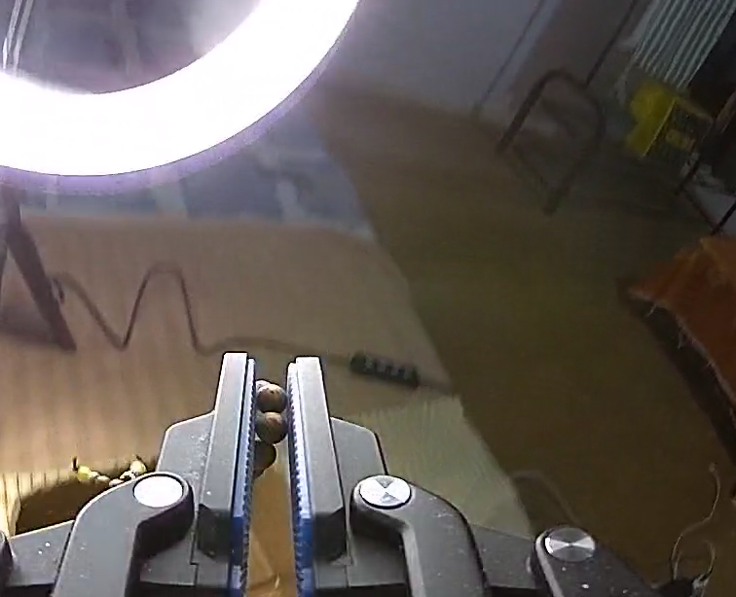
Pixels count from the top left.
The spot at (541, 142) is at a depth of 2229 mm.
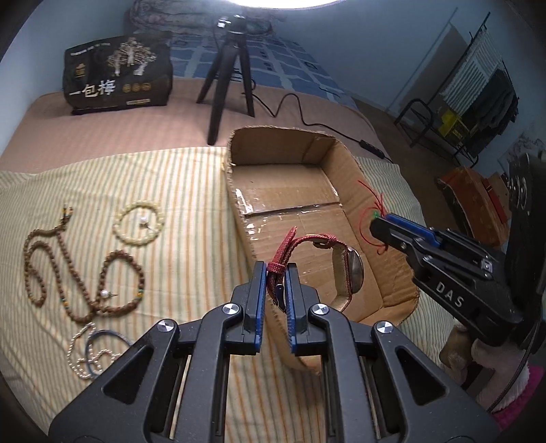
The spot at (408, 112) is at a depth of 1676 mm.
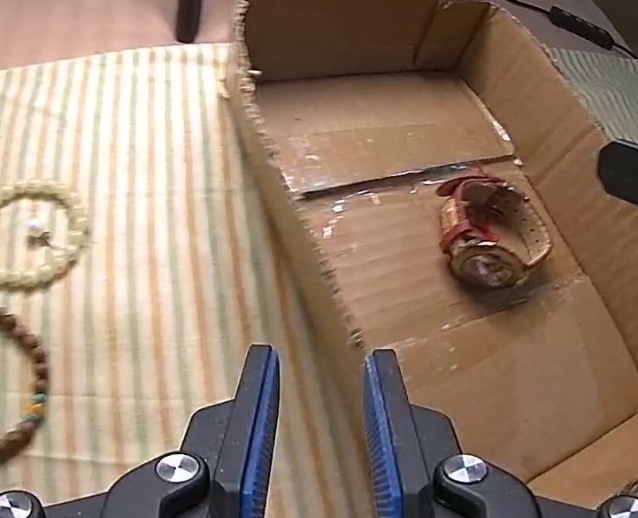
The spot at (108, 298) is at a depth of 214 mm.
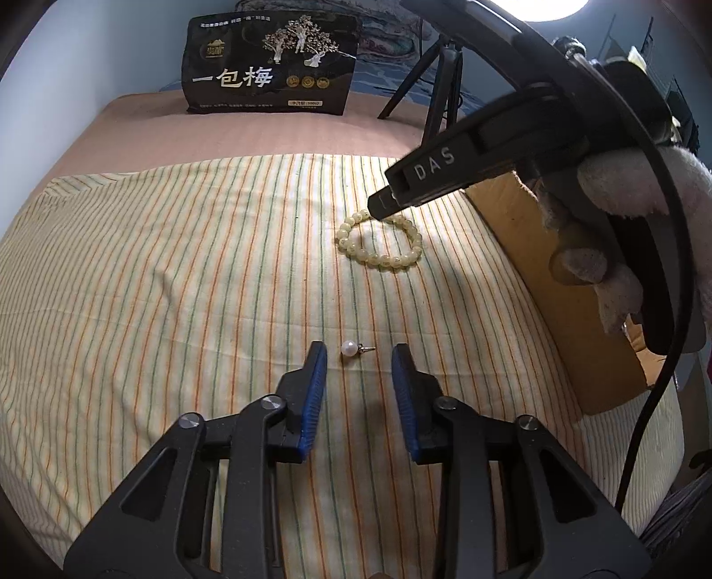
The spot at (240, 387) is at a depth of 117 mm.
